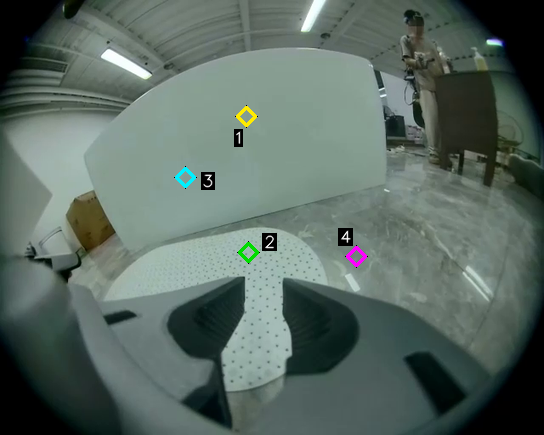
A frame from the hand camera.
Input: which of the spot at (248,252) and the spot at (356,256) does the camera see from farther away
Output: That would be the spot at (248,252).
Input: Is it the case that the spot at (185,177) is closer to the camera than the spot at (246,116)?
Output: no
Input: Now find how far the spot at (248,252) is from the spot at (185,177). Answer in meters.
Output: I get 0.315 m.
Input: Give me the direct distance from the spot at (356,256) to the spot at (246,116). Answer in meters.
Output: 0.447 m
